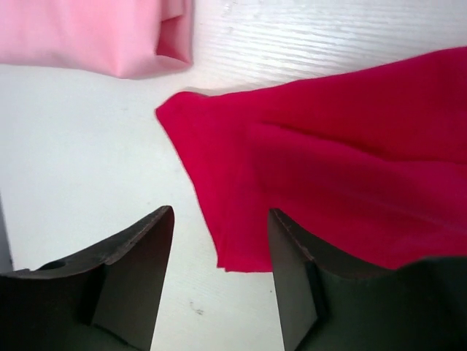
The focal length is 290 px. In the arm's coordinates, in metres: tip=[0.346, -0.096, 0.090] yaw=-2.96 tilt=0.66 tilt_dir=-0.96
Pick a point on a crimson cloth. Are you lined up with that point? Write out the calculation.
Crimson cloth: at (359, 153)
Going straight down, the gripper lands at: (252, 178)
Gap right in the picture ≈ 0.070 m
Gap up in the picture ≈ 0.025 m
Picture right, in the arm's axes = (cos(yaw), sin(yaw)) = (cos(-2.96), sin(-2.96)) = (-0.984, -0.181)
Picture up, in the arm's axes = (-sin(yaw), cos(yaw)) = (0.181, -0.984)
Move = gap right * picture right + gap up * picture up = 0.070 * (-0.984, -0.181) + 0.025 * (0.181, -0.984) = (-0.064, -0.037) m
Target = tip + move = (0.346, -0.096) + (-0.064, -0.037) = (0.282, -0.133) m
Distance to move = sqrt((-0.064)^2 + (-0.037)^2) = 0.074 m
Lined up (within 0.02 m)? 0.074 >= 0.02, so no
